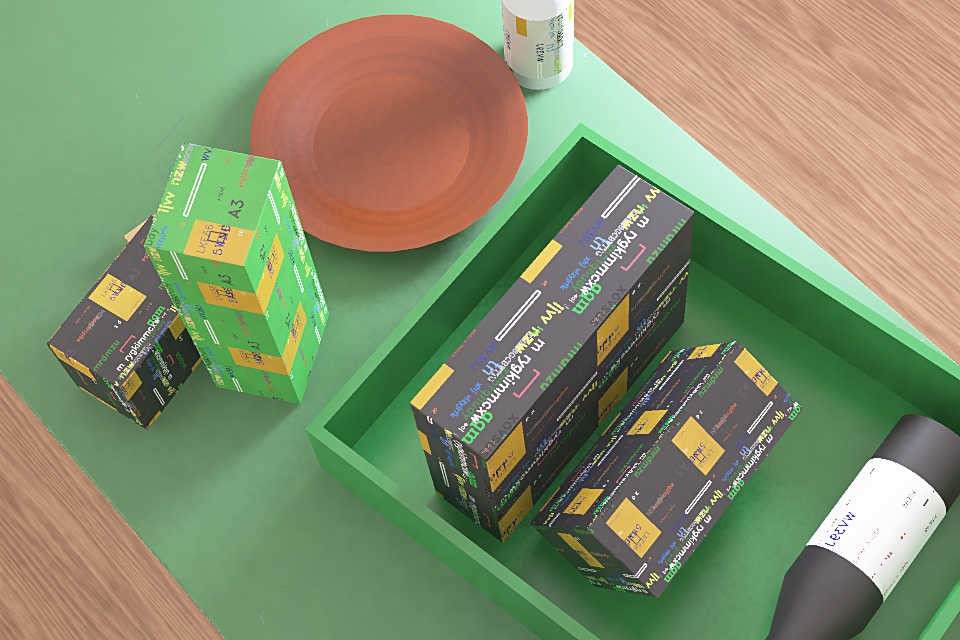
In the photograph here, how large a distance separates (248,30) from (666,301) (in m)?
0.438

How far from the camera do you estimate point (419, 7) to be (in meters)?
1.256

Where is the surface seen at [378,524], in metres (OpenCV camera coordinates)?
(-0.070, 0.142, 1.069)

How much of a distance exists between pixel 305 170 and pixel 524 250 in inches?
7.18

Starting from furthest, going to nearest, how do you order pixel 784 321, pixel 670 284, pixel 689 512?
pixel 784 321, pixel 670 284, pixel 689 512

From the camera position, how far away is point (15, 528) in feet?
5.975

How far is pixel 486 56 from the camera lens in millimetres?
1206

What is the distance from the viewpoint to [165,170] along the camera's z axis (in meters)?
1.201

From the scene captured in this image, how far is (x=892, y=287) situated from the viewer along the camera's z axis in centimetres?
190.0

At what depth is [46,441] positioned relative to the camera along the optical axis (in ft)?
6.125

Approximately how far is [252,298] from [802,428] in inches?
15.67

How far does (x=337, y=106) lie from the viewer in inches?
47.80

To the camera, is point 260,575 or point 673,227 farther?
point 260,575

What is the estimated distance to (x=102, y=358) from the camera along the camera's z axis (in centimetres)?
104.9

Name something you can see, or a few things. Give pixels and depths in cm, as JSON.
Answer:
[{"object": "plate", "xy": [392, 131], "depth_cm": 120.2}]

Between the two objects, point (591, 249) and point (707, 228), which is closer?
point (591, 249)

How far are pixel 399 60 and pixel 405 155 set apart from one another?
0.281 ft

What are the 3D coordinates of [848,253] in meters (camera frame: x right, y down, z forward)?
(0.459, -0.083, 1.923)
